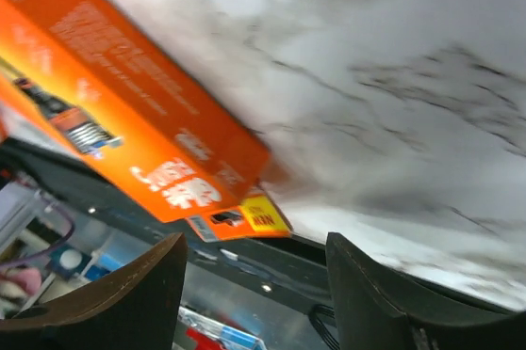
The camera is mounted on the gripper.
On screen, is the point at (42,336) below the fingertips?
yes

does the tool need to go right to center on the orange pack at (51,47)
no

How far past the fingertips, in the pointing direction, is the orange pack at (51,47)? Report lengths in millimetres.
approx. 29 millimetres

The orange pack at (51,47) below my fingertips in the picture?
no

